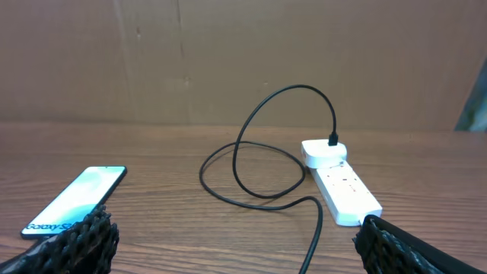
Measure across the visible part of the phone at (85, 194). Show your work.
Physical size ≈ 15.5 cm
Opposite edges: (41, 237), (114, 166)
Size in pixels = √((114 - 41)² + (237 - 166)²) = 102 px
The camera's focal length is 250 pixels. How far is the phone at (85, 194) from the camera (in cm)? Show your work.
Depth = focal length × physical size / size in pixels = 250 × 15.5 / 102 = 38.0 cm
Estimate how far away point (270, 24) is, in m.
0.53
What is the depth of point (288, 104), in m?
0.61
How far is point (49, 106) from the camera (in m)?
0.67
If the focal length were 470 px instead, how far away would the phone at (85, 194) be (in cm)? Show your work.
Depth = focal length × physical size / size in pixels = 470 × 15.5 / 102 = 71.4 cm
